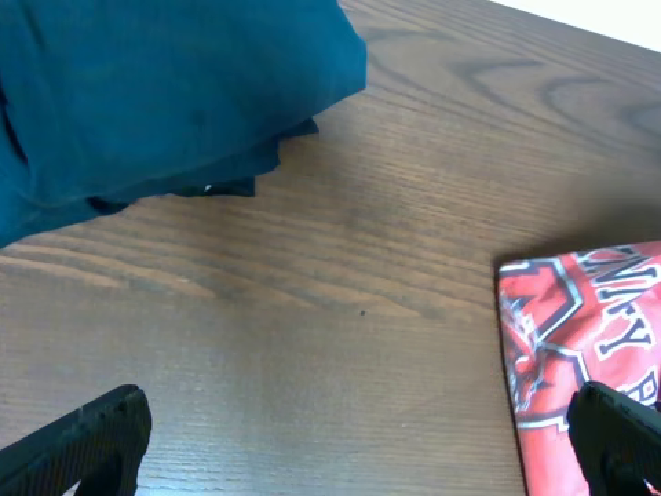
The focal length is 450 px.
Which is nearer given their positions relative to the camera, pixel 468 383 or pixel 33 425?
pixel 33 425

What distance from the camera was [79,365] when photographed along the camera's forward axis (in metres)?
0.304

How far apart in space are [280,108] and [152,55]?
7.7cm

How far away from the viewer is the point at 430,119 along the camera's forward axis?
0.417 meters

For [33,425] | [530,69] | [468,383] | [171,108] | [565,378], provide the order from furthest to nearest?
[530,69], [468,383], [565,378], [33,425], [171,108]

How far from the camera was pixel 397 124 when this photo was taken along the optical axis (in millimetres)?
407

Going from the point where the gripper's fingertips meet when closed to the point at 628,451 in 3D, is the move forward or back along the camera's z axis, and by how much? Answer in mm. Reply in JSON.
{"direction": "back", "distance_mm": 22}

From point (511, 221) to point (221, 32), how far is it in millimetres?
288

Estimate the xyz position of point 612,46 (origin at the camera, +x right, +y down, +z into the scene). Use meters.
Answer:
(0.331, -0.237, 0.500)

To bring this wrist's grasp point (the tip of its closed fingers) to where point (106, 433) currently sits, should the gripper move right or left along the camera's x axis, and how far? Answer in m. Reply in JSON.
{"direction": "left", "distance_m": 0.046}

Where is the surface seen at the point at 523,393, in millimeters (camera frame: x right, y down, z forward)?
(154, 116, 345)

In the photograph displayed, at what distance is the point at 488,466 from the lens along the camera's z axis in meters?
0.341

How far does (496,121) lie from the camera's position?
433 mm

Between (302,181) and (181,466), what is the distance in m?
0.225

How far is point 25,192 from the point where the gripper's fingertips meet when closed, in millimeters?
197

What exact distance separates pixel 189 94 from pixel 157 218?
115 mm

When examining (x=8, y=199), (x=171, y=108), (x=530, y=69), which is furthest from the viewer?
(x=530, y=69)

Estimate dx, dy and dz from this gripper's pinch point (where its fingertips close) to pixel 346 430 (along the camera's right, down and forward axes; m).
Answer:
(0.006, 0.100, 0.232)

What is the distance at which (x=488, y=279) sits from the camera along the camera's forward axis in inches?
15.16

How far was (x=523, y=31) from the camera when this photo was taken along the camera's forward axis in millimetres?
474

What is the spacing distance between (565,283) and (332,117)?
0.238m

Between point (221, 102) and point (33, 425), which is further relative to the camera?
point (33, 425)

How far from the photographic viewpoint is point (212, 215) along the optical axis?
1.145ft

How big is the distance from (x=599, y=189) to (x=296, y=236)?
12.49 inches

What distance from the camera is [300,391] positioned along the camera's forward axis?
328mm

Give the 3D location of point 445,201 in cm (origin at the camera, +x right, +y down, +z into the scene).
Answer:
(10.4, -4.1, 39.6)

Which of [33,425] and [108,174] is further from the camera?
[33,425]
